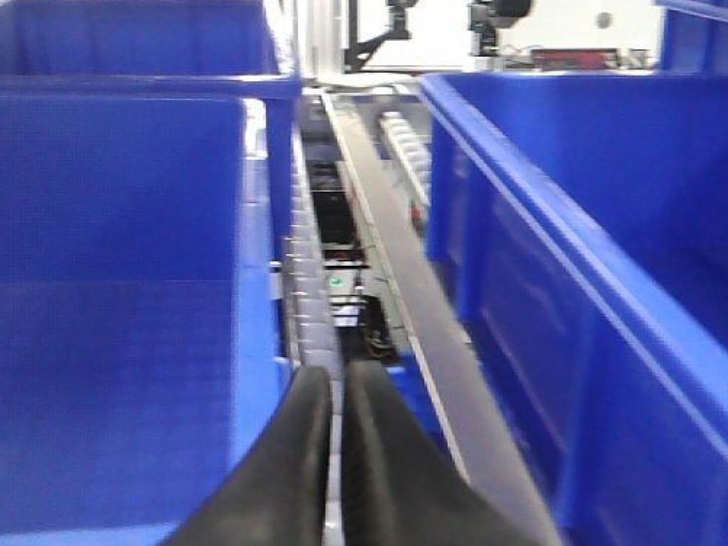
Q: What's the as-the-crow-flies distance from the point at (619, 266) to the point at (541, 141), in centimetres? Roughly is fine. Tell me briefly.
A: Approximately 34 cm.
Q: The point at (289, 204): how much farther than the point at (642, 326), in centimetres? Roughly is fine. Tell me briefly.
A: Roughly 35 cm farther from the camera.
Q: distance from the point at (499, 247) to the point at (314, 228), in centimetres? Roughly is fine. Tell me briefly.
A: About 30 cm.
Q: How far is the point at (499, 247) from where the picture was taken, in centimetres? Roughly is fine. Answer in a sentence.
A: The point at (499, 247) sits about 48 cm away.
